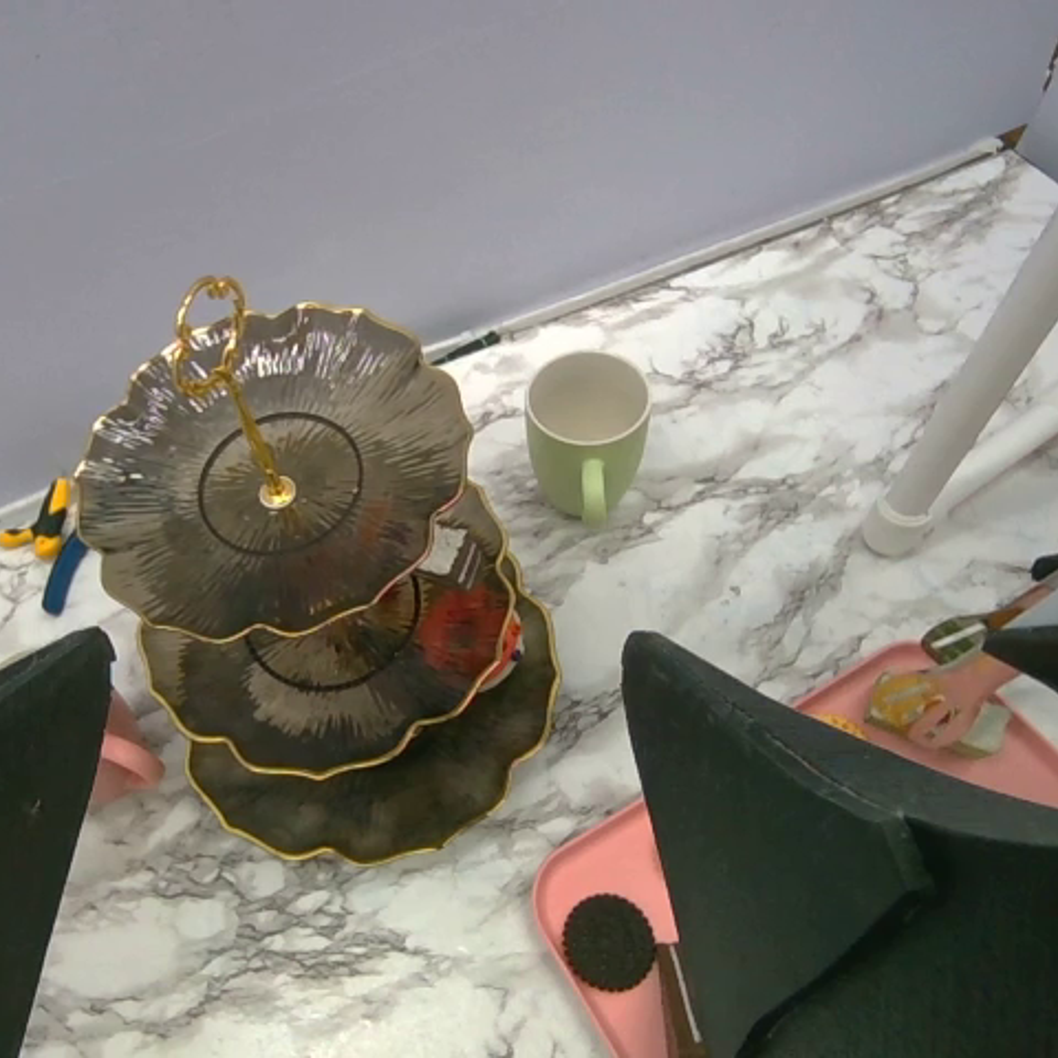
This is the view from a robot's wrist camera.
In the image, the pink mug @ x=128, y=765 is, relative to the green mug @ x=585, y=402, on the left.
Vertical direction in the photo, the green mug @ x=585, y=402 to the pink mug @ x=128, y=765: down.
